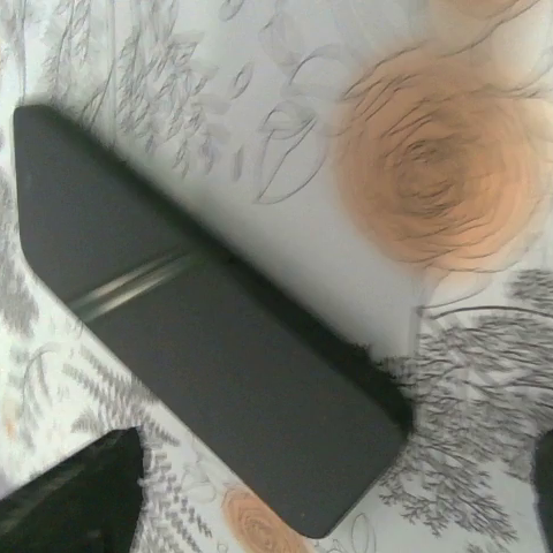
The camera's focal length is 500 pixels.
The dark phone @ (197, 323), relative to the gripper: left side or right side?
Left

